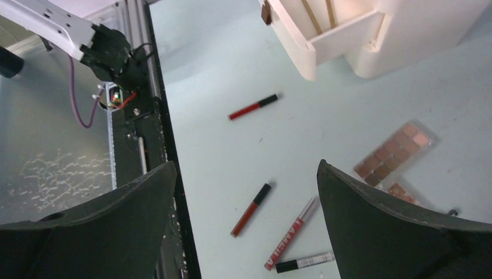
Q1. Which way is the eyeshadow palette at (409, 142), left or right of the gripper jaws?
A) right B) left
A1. A

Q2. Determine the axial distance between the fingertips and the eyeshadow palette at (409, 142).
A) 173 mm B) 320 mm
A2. A

